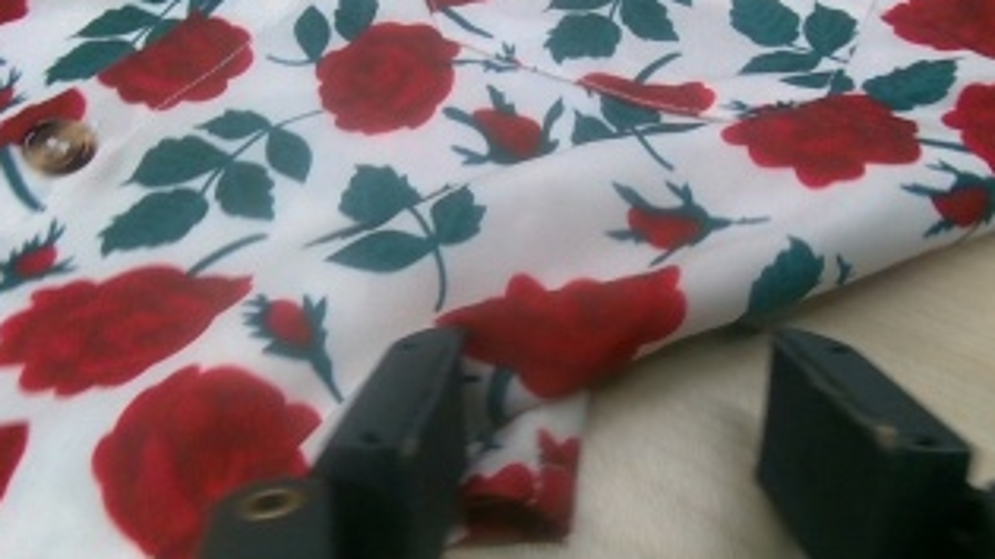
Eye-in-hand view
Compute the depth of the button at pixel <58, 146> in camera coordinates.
0.144 m or so.

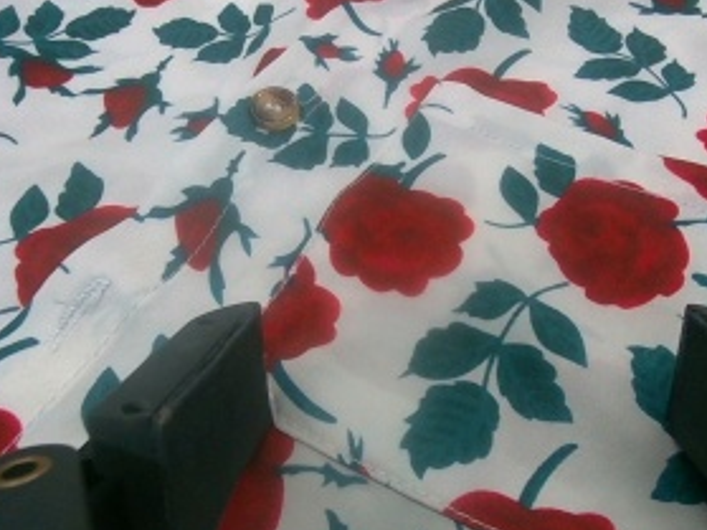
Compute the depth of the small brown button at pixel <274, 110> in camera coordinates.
0.144 m or so.

